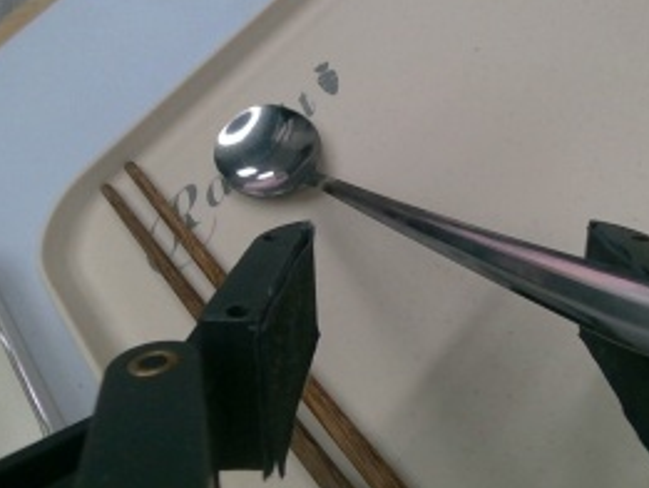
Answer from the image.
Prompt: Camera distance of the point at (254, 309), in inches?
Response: 3.0 inches.

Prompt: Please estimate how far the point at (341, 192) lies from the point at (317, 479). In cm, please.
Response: It comes to 8.2 centimeters.

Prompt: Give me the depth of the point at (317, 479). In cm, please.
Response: 13.8 centimeters or so.

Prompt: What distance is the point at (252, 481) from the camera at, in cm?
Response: Its depth is about 14.7 centimeters.

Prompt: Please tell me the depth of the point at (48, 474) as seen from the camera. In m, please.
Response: Somewhere near 0.069 meters.

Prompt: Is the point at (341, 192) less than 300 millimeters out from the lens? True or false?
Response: true

